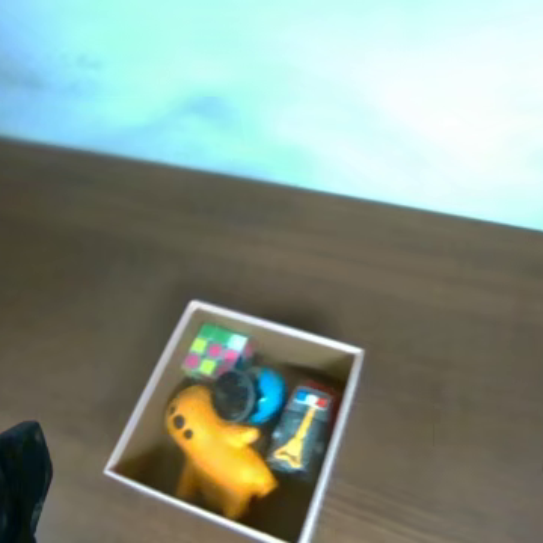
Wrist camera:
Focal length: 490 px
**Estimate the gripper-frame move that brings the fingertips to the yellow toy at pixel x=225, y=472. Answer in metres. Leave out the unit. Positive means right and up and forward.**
[-0.057, -0.294, 0.267]

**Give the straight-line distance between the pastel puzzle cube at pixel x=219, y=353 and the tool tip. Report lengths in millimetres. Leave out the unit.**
447

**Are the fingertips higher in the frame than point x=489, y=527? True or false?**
true

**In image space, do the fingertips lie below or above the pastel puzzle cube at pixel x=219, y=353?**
below

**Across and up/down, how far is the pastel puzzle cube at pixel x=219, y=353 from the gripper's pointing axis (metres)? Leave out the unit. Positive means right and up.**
[-0.073, -0.233]

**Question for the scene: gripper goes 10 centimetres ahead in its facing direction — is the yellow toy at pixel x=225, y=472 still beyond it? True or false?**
true

